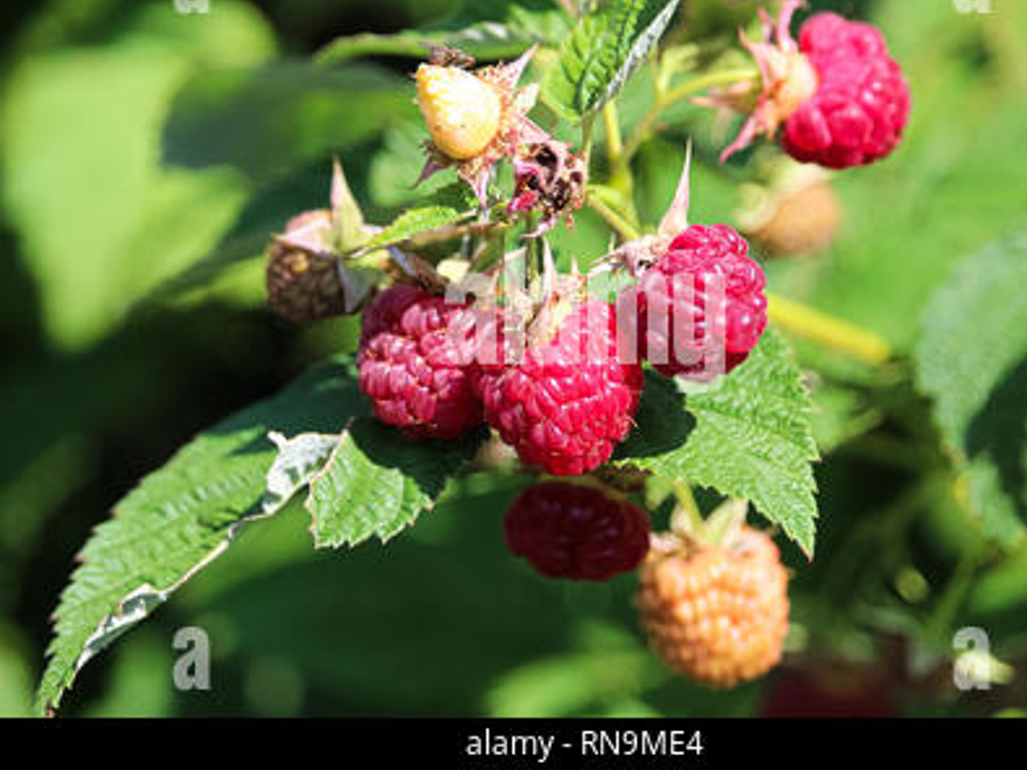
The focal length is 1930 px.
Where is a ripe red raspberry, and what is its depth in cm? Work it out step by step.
Pixel: (565, 394)
Edge pixels: (523, 459), (612, 305)
Span in the image = √((612 - 523)² + (459 - 305)²) = 178 px
Real span ≈ 1.9 cm
Distance from the camera = focal length × real span / span in the image = 1930 × 1.9 / 178 = 20.6 cm
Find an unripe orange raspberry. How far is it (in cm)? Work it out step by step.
Pixel: (716, 607)
Edge pixels: (656, 542), (773, 664)
Span in the image = √((773 - 656)² + (664 - 542)²) = 169 px
Real span ≈ 2.1 cm
Distance from the camera = focal length × real span / span in the image = 1930 × 2.1 / 169 = 24.0 cm
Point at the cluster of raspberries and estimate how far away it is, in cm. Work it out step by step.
Pixel: (568, 360)
Edge pixels: (370, 396), (765, 308)
Span in the image = √((765 - 370)² + (396 - 308)²) = 405 px
Real span ≈ 4.3 cm
Distance from the camera = focal length × real span / span in the image = 1930 × 4.3 / 405 = 20.5 cm
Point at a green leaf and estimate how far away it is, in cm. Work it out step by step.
Pixel: (185, 518)
Edge pixels: (37, 693), (349, 362)
Span in the image = √((349 - 37)² + (693 - 362)²) = 455 px
Real span ≈ 5.3 cm
Distance from the camera = focal length × real span / span in the image = 1930 × 5.3 / 455 = 22.5 cm
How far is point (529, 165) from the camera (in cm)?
20.1
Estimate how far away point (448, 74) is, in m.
0.202
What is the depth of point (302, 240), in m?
0.223
